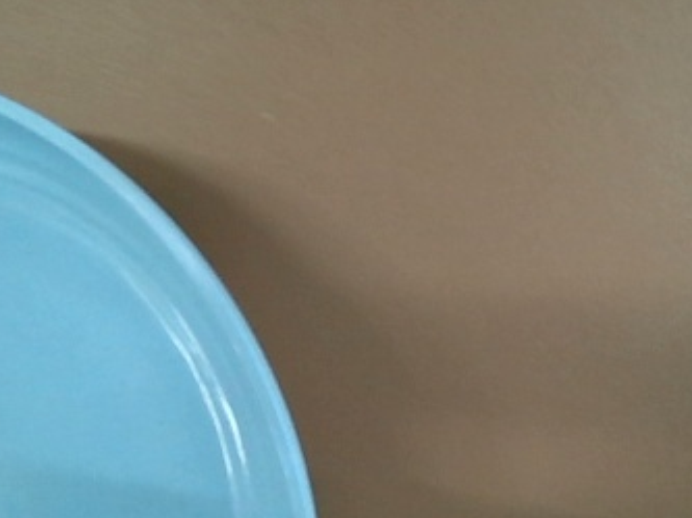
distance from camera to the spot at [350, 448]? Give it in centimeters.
20.7

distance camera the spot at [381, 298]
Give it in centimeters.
20.3

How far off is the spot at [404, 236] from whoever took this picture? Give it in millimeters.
201

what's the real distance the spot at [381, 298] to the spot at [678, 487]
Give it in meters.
0.094

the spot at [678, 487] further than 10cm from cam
Yep.

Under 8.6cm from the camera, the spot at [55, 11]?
Nope.

